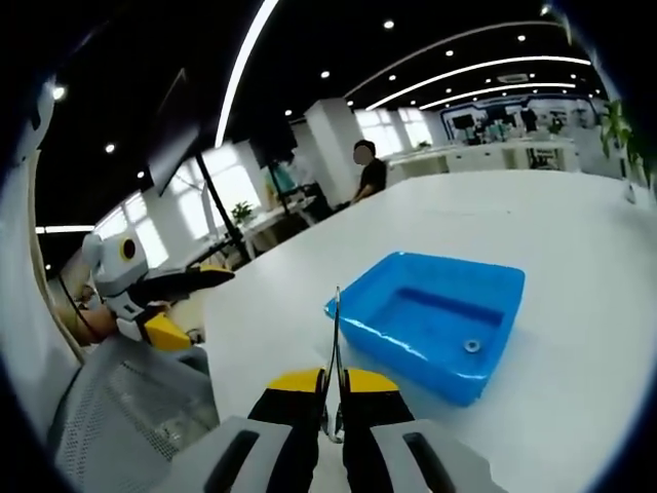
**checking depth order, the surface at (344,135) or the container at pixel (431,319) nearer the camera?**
The container at pixel (431,319)

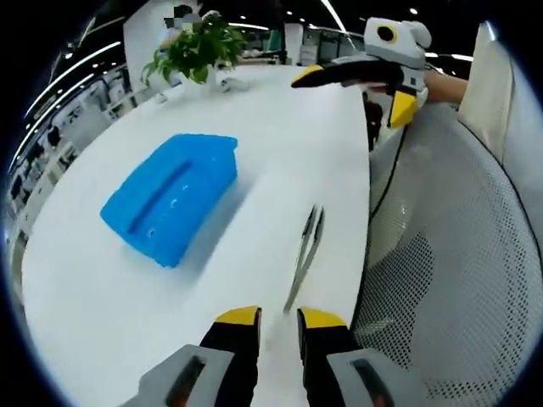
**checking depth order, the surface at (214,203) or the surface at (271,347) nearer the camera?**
The surface at (271,347)

